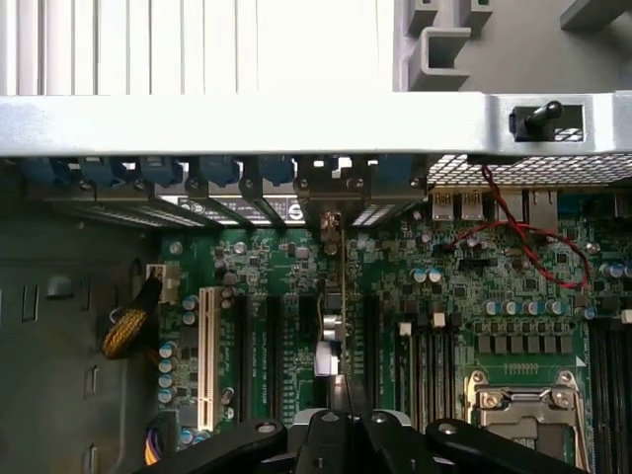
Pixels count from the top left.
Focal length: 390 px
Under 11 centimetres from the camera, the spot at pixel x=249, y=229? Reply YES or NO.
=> NO
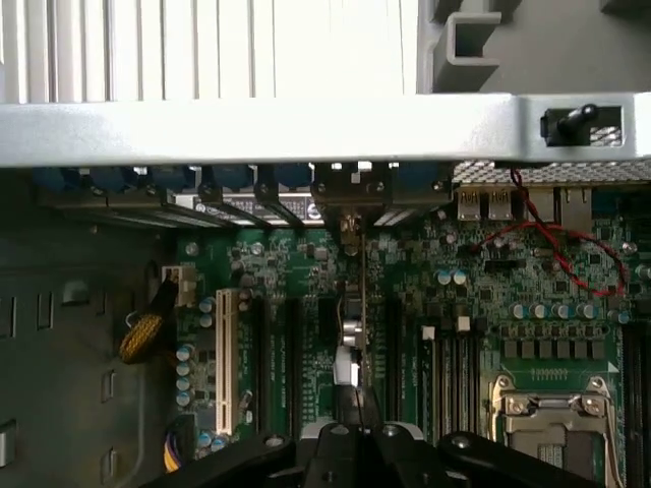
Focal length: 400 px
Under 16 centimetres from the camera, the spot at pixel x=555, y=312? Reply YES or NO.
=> NO
